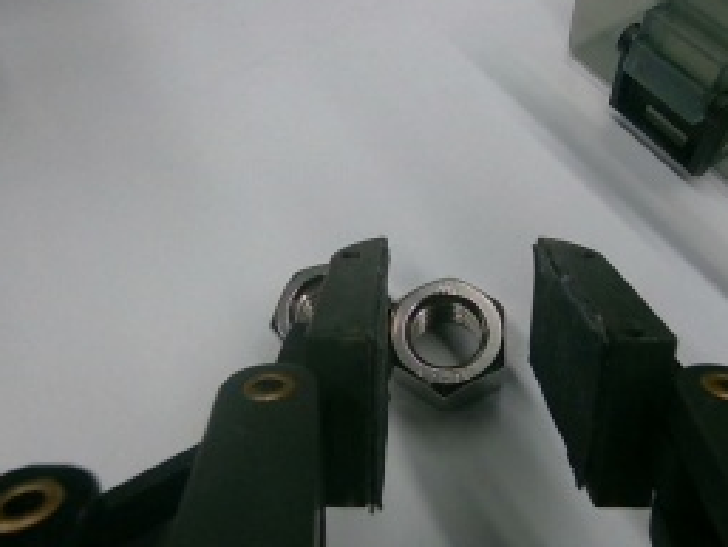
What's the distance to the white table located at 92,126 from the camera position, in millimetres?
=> 166
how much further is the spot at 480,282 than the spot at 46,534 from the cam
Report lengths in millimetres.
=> 75
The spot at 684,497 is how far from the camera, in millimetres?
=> 61
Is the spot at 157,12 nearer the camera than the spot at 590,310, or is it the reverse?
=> spot at 590,310
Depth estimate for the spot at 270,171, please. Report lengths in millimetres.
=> 151
